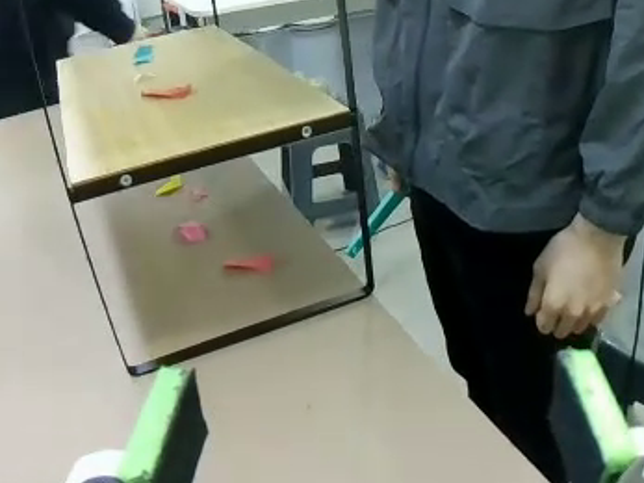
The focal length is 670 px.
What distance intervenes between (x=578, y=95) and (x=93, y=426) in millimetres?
497

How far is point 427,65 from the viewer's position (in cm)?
67.7

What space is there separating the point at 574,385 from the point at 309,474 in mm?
302

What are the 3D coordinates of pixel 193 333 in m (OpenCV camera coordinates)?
(-0.104, 0.075, 0.534)

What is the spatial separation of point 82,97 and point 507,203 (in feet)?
1.395

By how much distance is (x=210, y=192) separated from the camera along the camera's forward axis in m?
0.758

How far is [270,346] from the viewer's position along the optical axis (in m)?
0.513

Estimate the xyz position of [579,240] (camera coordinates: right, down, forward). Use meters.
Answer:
(0.229, 0.002, 0.564)

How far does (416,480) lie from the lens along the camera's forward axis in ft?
1.266

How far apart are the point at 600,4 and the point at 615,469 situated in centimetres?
52.0

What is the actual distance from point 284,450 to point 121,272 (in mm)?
289

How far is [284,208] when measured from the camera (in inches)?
27.76

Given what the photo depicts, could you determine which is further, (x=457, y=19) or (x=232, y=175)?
(x=232, y=175)

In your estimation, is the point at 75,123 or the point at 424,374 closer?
the point at 424,374

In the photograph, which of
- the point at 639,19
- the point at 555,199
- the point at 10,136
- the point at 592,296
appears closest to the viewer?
the point at 639,19

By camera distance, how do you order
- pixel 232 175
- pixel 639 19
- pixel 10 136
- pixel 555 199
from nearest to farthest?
pixel 639 19 < pixel 555 199 < pixel 232 175 < pixel 10 136

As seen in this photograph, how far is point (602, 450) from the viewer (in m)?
0.105

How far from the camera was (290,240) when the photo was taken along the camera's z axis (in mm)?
647

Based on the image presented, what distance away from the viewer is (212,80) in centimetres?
57.7

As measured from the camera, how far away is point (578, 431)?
0.119 metres

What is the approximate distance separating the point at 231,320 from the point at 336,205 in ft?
6.167

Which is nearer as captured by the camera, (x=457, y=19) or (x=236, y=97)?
(x=236, y=97)

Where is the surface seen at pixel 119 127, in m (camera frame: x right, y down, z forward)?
(-0.158, -0.087, 0.499)
